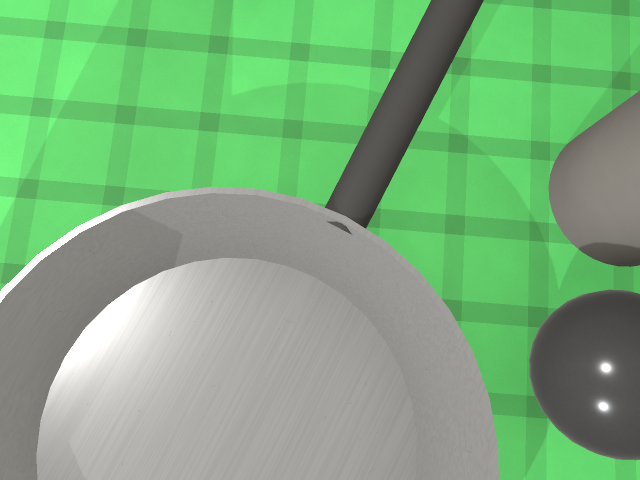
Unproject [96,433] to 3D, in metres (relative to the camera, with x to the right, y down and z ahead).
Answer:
(-0.109, 0.095, 0.276)

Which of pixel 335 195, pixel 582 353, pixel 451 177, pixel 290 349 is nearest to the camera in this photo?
pixel 582 353

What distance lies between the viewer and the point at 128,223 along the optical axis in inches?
10.21

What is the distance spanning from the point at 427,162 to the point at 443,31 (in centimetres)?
7.5

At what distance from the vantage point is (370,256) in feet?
0.860

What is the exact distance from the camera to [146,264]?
0.282 metres

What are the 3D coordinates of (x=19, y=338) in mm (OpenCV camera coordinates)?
(-138, 45, 259)

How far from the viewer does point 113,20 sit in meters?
0.317

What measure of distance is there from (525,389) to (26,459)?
0.814ft

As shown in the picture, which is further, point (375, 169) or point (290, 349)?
point (290, 349)

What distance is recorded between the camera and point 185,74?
31.3 cm

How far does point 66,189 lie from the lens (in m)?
0.300

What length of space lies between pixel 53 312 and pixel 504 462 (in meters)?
0.233

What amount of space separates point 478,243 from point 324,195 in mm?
86

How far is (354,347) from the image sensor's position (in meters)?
0.287

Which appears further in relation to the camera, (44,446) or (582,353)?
(44,446)

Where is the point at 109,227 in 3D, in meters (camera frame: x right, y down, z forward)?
(-0.096, -0.006, 0.256)

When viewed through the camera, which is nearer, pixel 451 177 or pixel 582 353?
pixel 582 353

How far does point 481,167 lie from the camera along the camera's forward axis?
309 millimetres

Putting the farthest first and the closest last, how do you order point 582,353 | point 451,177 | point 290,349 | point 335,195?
point 451,177 > point 290,349 > point 335,195 > point 582,353

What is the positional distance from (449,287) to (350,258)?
0.063 m

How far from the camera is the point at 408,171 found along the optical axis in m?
0.307

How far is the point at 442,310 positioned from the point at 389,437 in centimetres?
7.6
